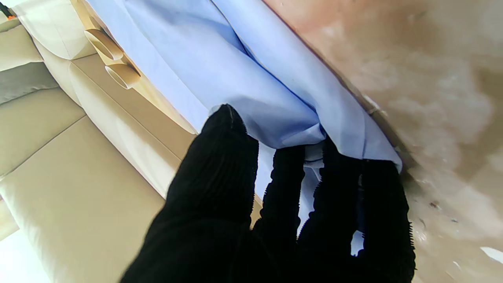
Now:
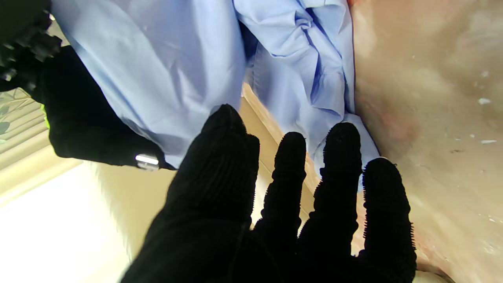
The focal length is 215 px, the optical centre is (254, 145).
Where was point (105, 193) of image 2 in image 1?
[48, 258]
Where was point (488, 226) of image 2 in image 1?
hidden
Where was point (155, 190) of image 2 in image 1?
[106, 243]
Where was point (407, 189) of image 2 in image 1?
hidden
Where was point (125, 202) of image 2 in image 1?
[72, 263]
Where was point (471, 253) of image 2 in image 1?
hidden
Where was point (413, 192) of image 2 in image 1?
hidden
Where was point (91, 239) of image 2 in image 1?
out of view
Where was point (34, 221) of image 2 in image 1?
out of view
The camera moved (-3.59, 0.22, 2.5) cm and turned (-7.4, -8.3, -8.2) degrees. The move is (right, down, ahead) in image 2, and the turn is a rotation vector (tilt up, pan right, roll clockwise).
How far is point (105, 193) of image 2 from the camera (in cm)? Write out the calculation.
Same point in image 1: (48, 258)
Lens distortion: small
Without the rotation = (48, 258) rotated by (7.4, 8.3, 8.2) degrees = (98, 191)
Shift in x = 98 - 105 = -7 px, too small to triangulate
Depth: about 42.9 cm
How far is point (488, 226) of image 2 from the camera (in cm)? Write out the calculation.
Same point in image 1: hidden, so can't triangulate
Depth: about 12.3 cm
